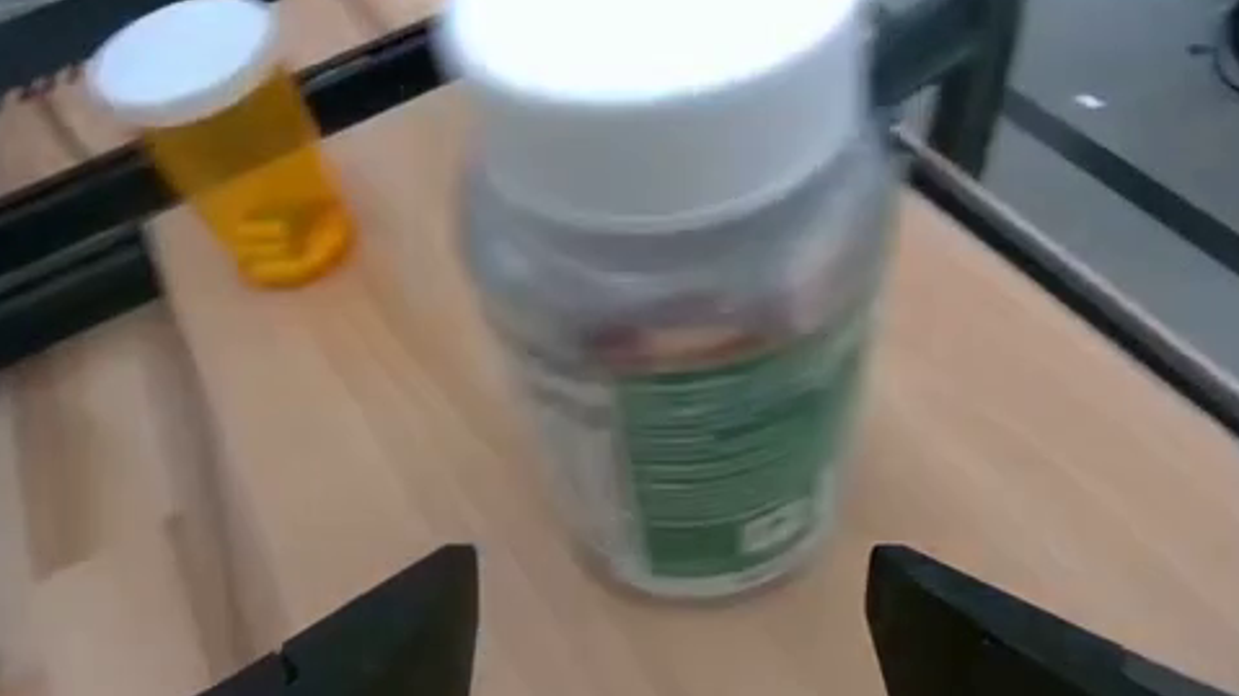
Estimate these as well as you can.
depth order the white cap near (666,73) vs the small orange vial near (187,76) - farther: the small orange vial
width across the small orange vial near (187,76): 40mm
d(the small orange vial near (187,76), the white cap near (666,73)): 156mm
